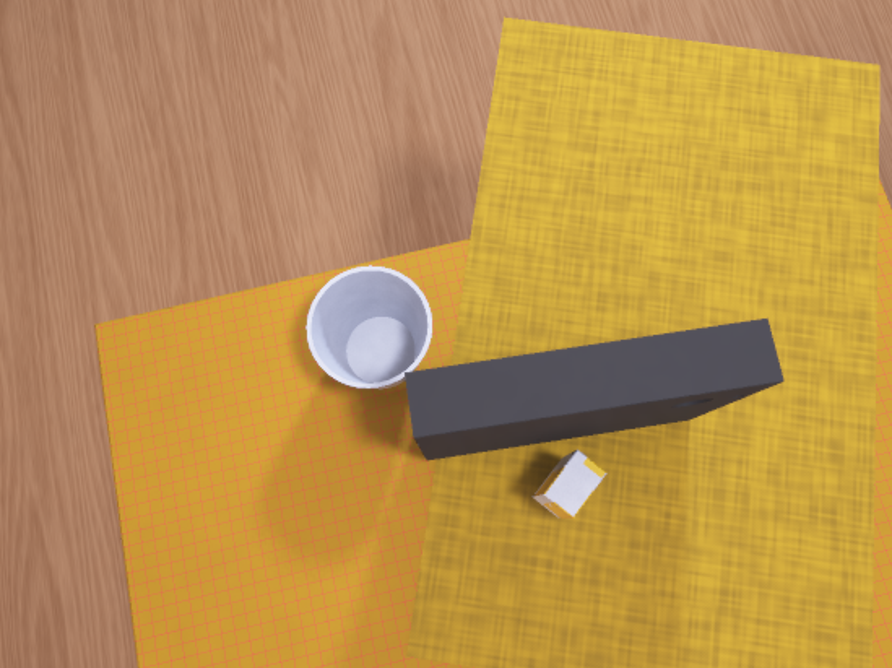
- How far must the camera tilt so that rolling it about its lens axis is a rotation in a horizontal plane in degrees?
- about 14 degrees
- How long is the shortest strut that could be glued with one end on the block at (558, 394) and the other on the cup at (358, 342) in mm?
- about 15 mm
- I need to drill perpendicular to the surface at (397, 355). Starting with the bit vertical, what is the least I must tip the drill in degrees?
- about 0 degrees
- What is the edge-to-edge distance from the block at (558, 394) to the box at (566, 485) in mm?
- about 13 mm
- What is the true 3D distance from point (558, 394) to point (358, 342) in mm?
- about 220 mm
